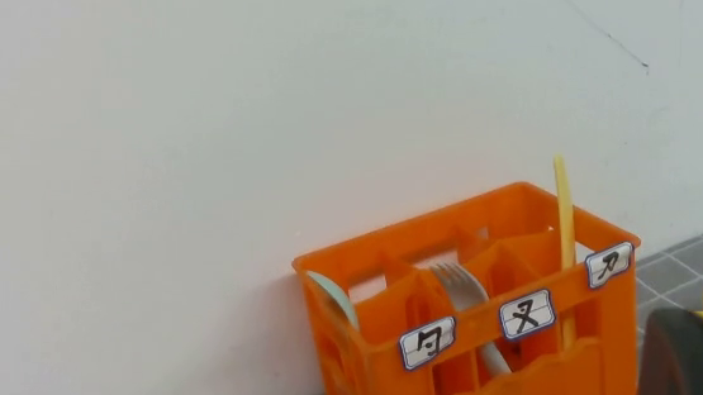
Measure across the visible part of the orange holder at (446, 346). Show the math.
True size ≈ 23.5 cm
Edge pixels: (325, 388), (633, 283)
Size in pixels = sqrt((633 - 325)^2 + (388 - 283)^2) = 325 px
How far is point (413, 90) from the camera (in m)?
0.58
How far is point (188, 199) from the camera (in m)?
0.53
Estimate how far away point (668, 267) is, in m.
0.73
